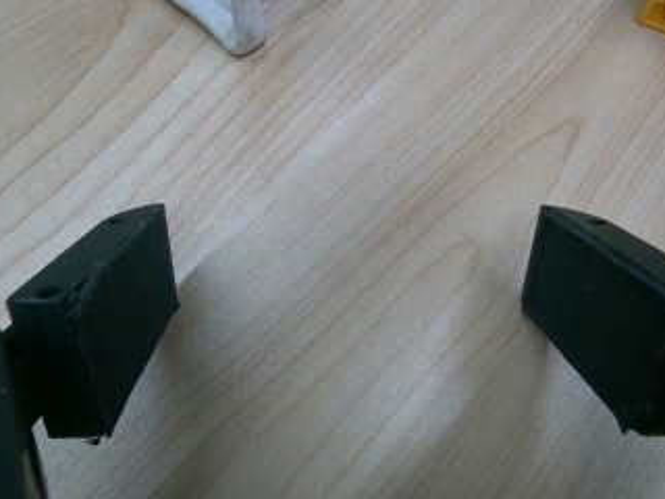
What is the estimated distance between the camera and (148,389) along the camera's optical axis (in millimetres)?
90

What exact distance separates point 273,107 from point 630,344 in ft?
0.316

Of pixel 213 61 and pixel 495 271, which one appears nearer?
pixel 495 271

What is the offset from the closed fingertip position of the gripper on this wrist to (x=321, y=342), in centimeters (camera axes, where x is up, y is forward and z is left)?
(-1.3, -1.6, 1.0)

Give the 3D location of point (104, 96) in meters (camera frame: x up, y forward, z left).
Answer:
(0.042, 0.120, 0.062)

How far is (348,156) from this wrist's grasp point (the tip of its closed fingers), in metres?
0.030

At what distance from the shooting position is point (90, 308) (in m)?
0.056

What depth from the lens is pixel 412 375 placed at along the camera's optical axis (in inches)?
3.72

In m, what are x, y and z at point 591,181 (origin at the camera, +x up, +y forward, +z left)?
(0.017, 0.116, -0.066)

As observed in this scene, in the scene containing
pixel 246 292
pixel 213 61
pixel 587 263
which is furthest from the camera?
pixel 213 61

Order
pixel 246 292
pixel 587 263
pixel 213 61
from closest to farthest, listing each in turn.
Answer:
pixel 587 263
pixel 246 292
pixel 213 61

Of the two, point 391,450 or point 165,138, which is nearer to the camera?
point 391,450

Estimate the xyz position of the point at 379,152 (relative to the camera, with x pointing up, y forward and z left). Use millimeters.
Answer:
(25, 116, -12)

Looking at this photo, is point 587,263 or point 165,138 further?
point 165,138

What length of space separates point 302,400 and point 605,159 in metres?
0.099

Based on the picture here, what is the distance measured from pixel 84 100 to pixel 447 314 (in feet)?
0.358

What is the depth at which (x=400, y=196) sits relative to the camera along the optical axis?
0.111 m

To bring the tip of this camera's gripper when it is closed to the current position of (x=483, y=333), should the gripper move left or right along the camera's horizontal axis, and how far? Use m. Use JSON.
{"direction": "right", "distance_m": 0.025}

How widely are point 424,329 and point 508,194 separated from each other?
0.042 meters

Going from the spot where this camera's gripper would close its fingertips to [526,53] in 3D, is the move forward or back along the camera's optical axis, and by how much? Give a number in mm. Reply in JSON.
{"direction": "forward", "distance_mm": 20}

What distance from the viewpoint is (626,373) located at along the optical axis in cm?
6.3

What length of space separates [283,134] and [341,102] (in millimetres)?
19

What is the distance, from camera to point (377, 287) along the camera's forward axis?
102 millimetres

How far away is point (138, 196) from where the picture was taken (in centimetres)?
10.8

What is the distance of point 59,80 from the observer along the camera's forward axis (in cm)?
12.2

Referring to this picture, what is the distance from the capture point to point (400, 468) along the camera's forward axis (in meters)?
0.087

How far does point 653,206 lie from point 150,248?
4.65 inches
